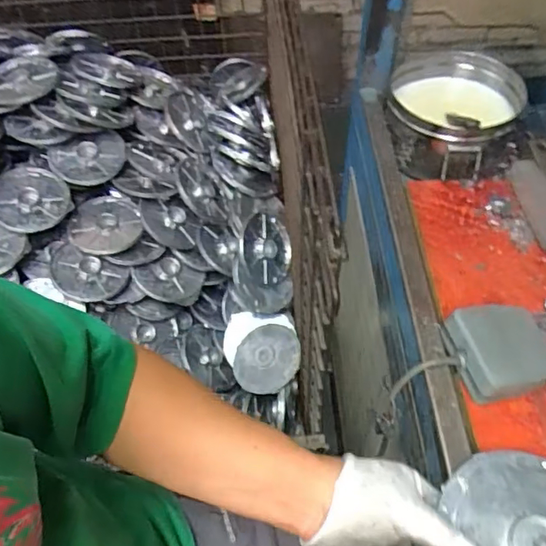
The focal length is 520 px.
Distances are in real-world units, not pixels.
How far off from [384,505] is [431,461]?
128mm

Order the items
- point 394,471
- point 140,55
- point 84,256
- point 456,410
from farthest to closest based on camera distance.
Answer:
1. point 140,55
2. point 84,256
3. point 456,410
4. point 394,471

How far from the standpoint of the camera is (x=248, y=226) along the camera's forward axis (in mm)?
959

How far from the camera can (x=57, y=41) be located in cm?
116.2

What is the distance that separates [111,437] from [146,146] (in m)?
0.746

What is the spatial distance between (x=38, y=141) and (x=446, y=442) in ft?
3.008

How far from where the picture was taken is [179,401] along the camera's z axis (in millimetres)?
405

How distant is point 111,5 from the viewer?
1250 millimetres

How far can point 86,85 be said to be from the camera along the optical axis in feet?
3.315

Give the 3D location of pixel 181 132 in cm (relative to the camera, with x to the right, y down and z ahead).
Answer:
(-18.6, -28.5, 108.8)

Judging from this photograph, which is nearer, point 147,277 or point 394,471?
point 394,471

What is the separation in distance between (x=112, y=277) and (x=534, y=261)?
2.350 feet

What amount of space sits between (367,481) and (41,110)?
90.5cm

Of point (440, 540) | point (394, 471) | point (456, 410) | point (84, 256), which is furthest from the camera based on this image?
point (84, 256)

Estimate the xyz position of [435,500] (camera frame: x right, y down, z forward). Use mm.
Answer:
(121, 169, 375)

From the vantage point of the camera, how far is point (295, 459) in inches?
14.45

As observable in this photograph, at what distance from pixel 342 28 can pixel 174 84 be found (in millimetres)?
989

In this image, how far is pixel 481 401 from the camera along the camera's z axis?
0.441 m

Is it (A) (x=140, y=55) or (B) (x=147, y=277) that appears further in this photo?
(A) (x=140, y=55)

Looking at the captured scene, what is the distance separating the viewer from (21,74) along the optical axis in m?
0.985

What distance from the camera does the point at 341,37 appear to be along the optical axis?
1933mm

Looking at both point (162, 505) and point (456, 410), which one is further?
point (162, 505)

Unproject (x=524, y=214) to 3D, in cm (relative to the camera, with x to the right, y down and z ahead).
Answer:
(28.6, -6.6, 58.9)
